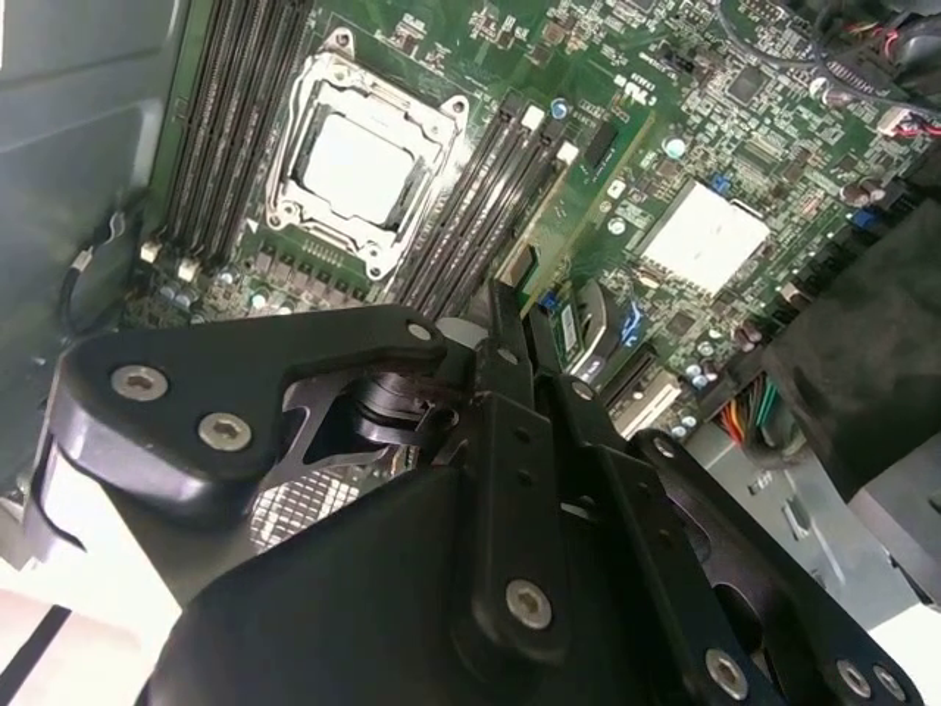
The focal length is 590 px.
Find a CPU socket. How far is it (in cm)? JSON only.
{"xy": [363, 155], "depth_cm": 26.7}
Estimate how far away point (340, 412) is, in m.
0.11
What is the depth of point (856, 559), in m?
0.22
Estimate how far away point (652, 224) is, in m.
0.28
